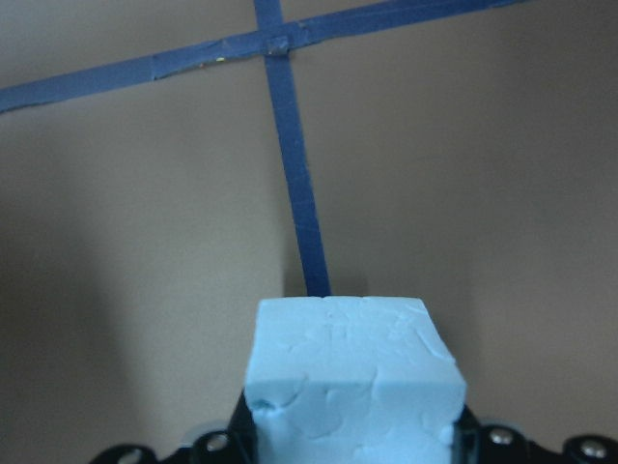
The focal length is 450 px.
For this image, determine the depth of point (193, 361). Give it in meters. 0.199 meters.
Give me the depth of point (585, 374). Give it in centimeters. 18.9 centimeters.
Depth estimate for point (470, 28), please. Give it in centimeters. 17.0 centimeters.
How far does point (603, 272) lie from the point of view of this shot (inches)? 7.2 inches.
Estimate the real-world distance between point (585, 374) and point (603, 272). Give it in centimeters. 4.5 centimeters.
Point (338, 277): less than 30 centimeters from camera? Yes.
